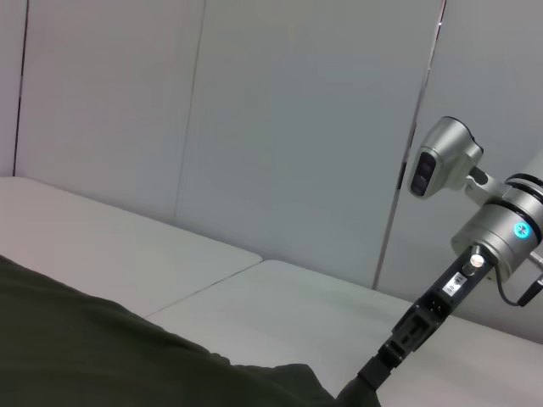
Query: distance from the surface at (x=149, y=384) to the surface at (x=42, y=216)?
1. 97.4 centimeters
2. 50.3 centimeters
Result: 2.
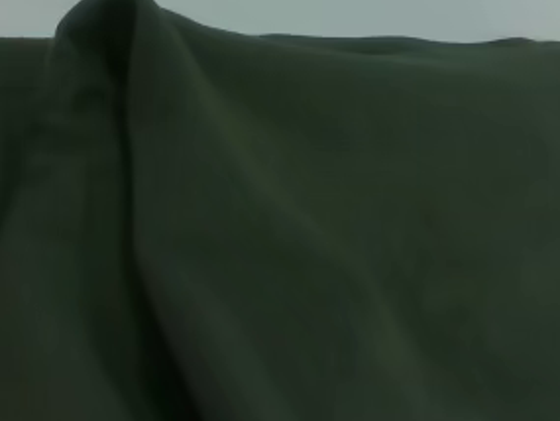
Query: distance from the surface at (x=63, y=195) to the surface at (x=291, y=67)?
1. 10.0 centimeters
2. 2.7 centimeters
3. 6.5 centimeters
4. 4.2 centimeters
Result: 1.
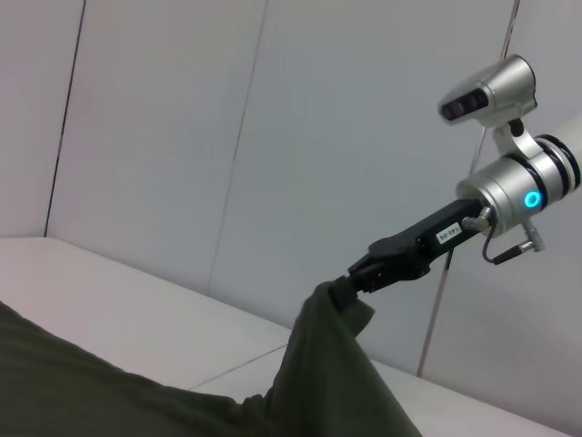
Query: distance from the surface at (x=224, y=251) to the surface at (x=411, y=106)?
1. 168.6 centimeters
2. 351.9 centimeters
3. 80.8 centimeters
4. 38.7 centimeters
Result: 4.
